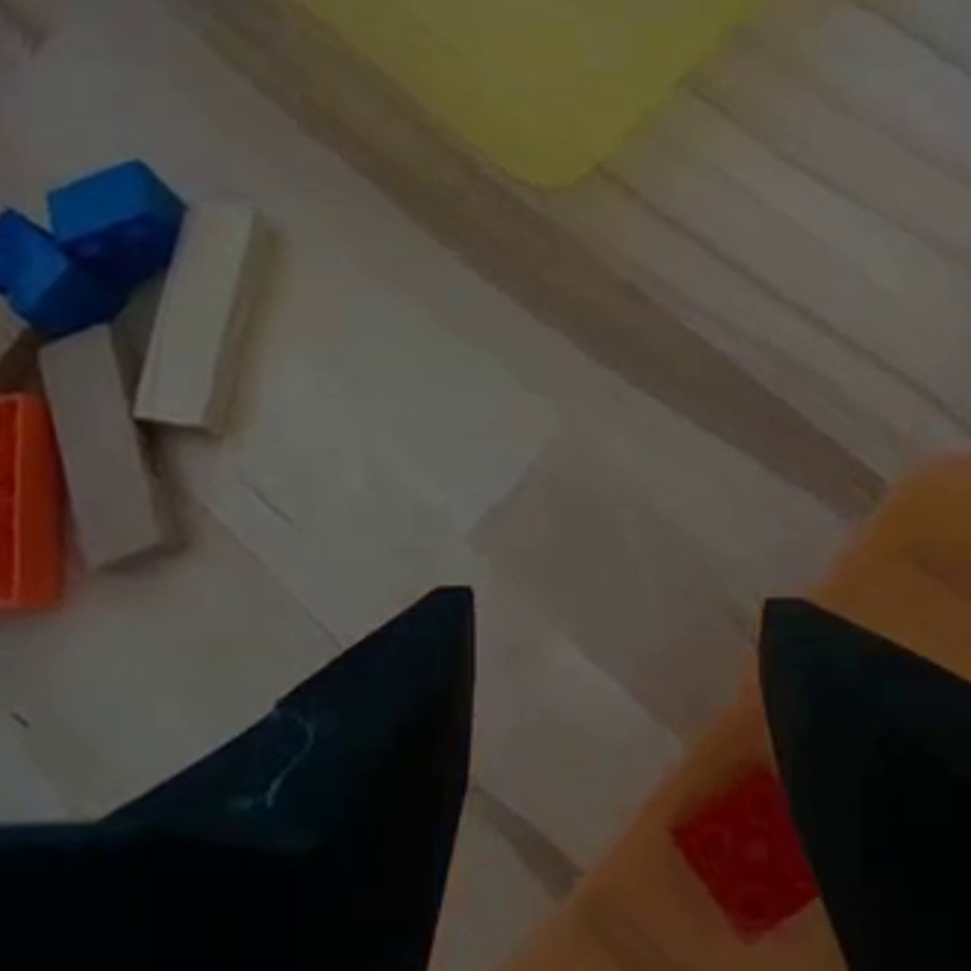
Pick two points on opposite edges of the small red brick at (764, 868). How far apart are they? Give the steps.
True size ~ 3.3 cm
Opposite edges: (716, 796), (794, 913)
Size in pixels = sqrt((794 - 716)**2 + (913 - 796)**2) = 141 px
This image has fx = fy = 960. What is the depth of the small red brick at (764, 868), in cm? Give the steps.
Distance from the camera = focal length * true size / size in pixels = 960 * 3.3 / 141 = 22.5 cm
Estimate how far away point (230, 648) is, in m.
0.289
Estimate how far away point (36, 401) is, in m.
0.296
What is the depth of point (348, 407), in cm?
30.0
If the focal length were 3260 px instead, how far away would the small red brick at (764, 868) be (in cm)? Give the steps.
Distance from the camera = focal length * true size / size in pixels = 3260 * 3.3 / 141 = 76.3 cm
